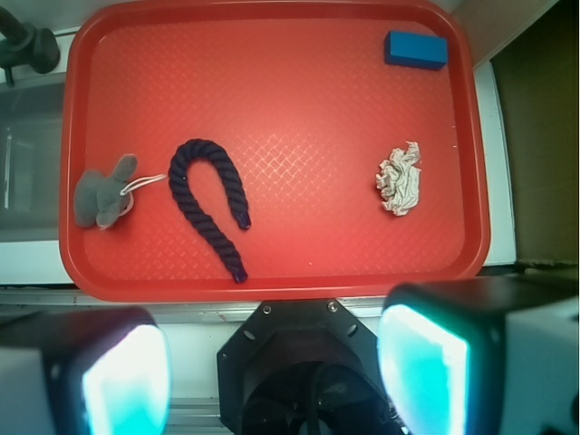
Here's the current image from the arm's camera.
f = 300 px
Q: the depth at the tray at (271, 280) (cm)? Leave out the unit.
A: 27.9
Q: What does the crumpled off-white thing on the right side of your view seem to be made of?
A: paper
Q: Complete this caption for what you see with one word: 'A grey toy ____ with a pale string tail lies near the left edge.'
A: mouse
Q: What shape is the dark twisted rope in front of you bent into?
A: an upside-down U
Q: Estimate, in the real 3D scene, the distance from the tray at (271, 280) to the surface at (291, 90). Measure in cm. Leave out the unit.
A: 18.6
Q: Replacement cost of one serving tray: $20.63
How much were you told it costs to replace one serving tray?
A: $20.63
